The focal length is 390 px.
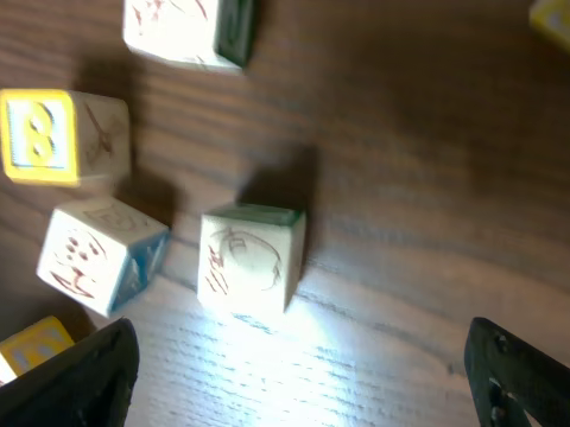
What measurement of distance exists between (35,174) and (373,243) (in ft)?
0.400

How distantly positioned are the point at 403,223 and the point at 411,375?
0.060m

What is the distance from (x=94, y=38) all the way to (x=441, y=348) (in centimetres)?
18.1

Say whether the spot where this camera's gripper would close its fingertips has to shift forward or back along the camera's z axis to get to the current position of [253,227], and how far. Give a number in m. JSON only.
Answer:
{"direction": "forward", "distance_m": 0.026}

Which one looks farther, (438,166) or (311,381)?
(311,381)

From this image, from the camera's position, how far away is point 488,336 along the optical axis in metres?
0.086

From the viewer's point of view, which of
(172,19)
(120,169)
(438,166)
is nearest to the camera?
(172,19)

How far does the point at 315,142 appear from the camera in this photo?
0.142 meters

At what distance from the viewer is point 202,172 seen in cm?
15.3

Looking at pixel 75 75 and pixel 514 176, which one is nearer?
pixel 514 176

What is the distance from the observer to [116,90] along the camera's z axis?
0.156 metres

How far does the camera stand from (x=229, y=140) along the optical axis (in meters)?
0.149

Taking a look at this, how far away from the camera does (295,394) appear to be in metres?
0.160

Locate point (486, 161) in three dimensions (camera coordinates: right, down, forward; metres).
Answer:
(0.069, -0.018, 0.130)

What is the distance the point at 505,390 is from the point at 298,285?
0.085 m

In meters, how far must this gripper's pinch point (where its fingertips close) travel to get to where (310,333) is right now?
0.062

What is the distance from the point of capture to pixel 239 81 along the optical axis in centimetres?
14.4

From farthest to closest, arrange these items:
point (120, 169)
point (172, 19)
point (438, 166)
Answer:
point (120, 169) > point (438, 166) > point (172, 19)

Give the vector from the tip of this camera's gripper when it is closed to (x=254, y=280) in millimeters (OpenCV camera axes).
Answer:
(-12, -13, 29)

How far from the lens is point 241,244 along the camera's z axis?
0.401 ft

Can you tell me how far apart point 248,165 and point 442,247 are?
3.07 inches

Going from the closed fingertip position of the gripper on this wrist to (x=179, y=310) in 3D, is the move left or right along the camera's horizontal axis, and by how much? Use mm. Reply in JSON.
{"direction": "left", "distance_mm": 47}

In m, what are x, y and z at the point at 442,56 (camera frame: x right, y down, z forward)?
(0.053, -0.053, 0.127)

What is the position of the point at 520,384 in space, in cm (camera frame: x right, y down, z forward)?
(4.6, 3.3, 7.3)

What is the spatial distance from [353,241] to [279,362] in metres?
0.060

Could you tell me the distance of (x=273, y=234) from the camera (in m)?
0.120

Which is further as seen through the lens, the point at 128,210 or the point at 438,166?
the point at 128,210
